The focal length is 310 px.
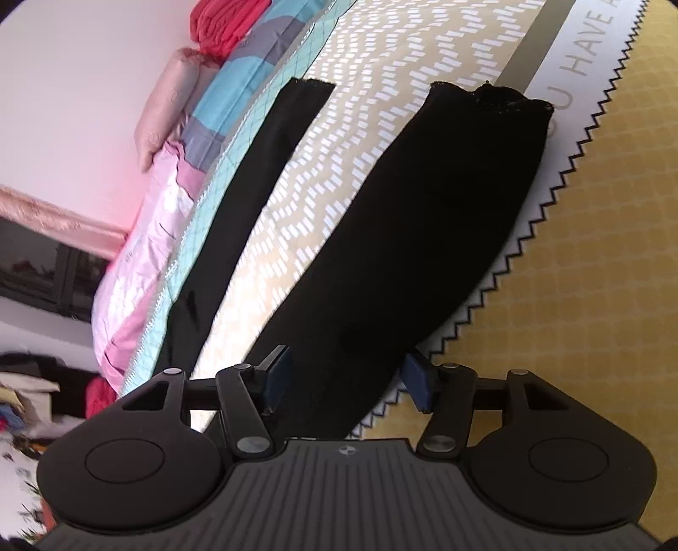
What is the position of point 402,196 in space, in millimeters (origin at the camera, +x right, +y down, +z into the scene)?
(29, -40, 159)

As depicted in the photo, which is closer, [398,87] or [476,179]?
[476,179]

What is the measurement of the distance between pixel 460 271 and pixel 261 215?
0.219 m

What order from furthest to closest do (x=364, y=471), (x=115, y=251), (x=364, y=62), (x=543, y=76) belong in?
(x=115, y=251) → (x=364, y=62) → (x=543, y=76) → (x=364, y=471)

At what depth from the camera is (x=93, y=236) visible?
4.214 ft

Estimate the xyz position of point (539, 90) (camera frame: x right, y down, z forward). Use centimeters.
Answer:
(10.5, -9.9, 12.7)

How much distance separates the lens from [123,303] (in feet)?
3.163

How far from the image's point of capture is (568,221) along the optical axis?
0.354ft

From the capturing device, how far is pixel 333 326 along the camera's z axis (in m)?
0.170

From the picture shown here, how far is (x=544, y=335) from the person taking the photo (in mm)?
106

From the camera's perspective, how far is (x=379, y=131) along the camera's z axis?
206 millimetres

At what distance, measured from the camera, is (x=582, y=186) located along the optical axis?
10.5cm

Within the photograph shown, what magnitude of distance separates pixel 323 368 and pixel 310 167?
17.1cm

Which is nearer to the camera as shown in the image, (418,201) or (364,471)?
(364,471)

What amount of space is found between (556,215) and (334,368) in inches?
5.22

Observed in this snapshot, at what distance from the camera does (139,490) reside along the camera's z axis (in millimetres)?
36

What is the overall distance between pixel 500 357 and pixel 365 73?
0.808ft
